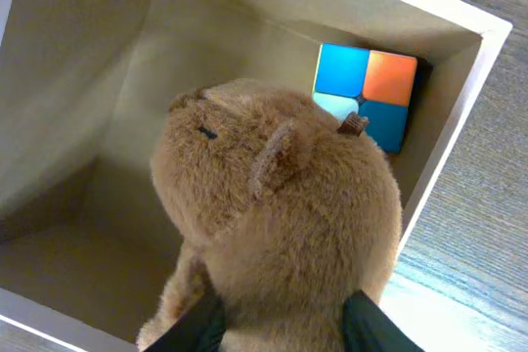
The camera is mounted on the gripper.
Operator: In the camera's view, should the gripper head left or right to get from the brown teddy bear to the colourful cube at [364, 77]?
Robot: Right.
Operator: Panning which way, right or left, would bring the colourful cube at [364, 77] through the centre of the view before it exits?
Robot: Right.
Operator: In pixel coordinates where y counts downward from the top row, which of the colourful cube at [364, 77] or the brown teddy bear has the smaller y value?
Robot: The colourful cube.
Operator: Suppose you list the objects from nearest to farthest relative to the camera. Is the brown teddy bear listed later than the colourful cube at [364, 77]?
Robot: No.
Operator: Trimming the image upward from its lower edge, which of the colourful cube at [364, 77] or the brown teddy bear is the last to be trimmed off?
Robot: The colourful cube.
